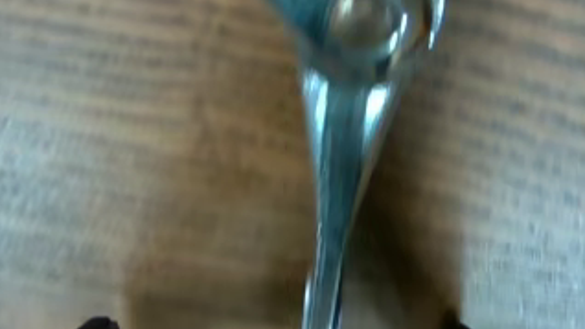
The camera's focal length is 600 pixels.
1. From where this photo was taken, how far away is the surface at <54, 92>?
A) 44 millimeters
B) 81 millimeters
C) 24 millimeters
B
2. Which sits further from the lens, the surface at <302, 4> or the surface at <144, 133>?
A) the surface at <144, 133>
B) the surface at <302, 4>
A
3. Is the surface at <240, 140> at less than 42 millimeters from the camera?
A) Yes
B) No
B
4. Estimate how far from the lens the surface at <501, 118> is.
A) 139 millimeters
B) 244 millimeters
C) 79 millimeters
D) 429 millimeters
C
